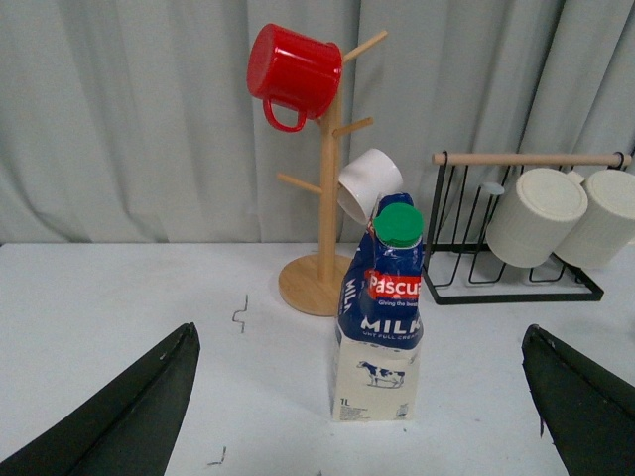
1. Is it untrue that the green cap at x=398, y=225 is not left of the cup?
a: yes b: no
b
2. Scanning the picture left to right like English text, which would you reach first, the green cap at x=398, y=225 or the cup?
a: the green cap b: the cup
b
